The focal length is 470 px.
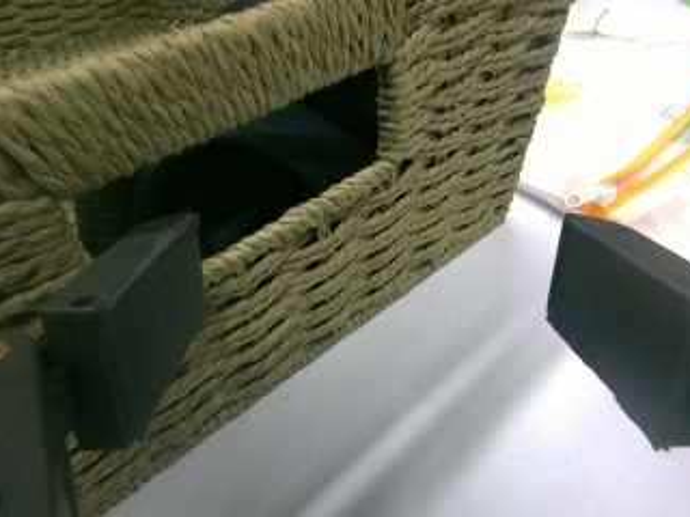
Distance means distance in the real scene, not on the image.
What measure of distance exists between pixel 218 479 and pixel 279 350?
4.3 centimetres

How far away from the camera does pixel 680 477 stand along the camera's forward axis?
141 mm

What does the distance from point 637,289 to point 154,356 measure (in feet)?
0.27

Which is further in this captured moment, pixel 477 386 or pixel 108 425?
pixel 477 386

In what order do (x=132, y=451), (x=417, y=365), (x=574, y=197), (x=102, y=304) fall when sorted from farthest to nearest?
(x=574, y=197) > (x=417, y=365) > (x=132, y=451) > (x=102, y=304)

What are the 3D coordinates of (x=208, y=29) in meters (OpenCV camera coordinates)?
(-0.025, -0.042, 0.086)

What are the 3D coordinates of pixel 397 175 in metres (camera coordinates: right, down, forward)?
(0.017, -0.026, 0.148)

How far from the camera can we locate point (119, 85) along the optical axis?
0.258ft

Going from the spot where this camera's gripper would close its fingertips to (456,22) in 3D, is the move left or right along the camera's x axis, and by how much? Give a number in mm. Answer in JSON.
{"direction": "right", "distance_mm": 25}

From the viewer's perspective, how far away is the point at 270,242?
121 millimetres

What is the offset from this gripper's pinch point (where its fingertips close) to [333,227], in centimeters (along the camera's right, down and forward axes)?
(-0.9, -0.5, 3.0)

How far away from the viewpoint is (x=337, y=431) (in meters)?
0.15

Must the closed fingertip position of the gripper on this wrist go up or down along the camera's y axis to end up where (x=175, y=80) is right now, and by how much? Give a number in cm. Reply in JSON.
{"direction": "up", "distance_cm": 2.7}

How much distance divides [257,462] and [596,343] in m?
0.11

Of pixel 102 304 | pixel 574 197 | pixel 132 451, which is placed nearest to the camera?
pixel 102 304

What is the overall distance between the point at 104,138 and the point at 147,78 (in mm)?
13

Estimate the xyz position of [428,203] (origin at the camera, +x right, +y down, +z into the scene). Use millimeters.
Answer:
(30, -20, 170)

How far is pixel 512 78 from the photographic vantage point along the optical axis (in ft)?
0.54

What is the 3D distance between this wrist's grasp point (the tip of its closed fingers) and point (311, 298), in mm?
50

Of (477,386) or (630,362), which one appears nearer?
(630,362)

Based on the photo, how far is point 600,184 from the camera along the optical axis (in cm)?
23.6

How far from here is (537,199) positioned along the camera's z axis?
0.778 feet

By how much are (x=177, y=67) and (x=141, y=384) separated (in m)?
0.06

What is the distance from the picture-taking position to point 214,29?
0.282 ft

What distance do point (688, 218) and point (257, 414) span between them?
0.21 m

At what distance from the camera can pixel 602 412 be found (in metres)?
0.16

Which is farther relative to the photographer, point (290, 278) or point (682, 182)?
point (682, 182)
